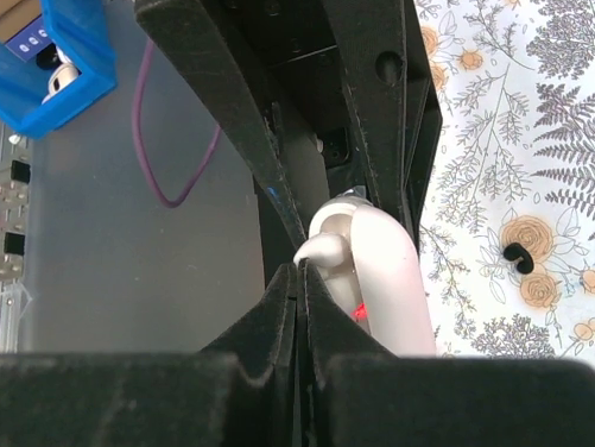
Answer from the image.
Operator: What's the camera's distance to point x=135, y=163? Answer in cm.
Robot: 59.2 cm
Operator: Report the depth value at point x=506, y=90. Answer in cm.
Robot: 40.9 cm
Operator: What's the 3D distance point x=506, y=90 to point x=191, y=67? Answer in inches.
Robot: 13.9 in
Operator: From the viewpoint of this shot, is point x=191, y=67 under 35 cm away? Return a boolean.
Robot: True
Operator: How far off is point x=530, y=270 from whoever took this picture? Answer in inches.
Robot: 14.4 in
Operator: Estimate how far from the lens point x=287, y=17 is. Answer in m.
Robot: 0.148 m
